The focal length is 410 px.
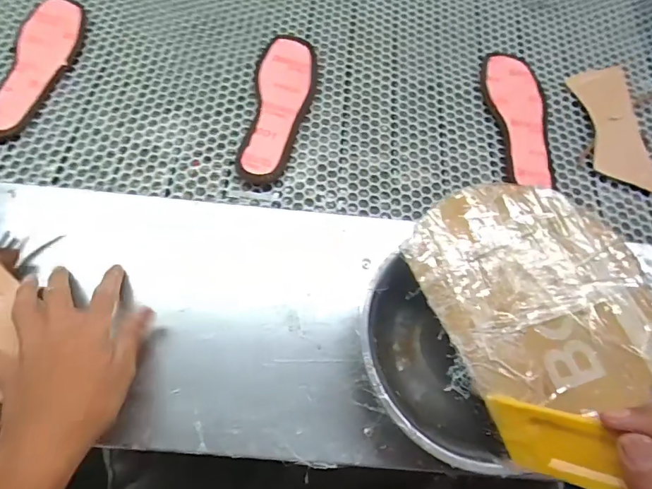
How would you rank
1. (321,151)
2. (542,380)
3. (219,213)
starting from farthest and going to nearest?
1. (321,151)
2. (219,213)
3. (542,380)

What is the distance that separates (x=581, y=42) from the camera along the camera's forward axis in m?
0.633

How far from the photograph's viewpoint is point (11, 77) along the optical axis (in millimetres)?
531

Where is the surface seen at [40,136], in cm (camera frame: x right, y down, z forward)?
(-34.9, -13.2, 50.0)

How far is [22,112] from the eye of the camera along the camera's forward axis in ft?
1.673

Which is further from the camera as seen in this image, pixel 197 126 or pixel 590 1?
pixel 590 1

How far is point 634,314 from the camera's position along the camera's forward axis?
1.177 feet

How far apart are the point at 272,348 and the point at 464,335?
0.575 ft

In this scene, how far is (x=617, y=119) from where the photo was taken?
54.0 cm

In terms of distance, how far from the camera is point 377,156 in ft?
1.717

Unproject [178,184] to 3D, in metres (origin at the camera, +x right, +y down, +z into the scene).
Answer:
(-0.175, -0.071, 0.485)

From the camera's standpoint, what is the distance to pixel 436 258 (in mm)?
367

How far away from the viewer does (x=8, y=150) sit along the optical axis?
49.0 cm

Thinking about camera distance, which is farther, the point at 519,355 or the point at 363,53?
the point at 363,53

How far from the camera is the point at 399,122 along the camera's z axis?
1.809ft

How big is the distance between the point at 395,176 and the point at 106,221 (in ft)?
1.110

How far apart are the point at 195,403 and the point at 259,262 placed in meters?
0.149

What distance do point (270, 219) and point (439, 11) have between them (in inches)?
17.80

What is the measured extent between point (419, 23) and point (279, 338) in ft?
1.755

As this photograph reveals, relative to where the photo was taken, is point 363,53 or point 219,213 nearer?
point 219,213

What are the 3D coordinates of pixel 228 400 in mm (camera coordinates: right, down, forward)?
(-87, 140, 368)

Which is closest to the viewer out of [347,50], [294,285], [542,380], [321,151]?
[542,380]

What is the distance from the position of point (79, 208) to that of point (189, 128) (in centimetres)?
16.2
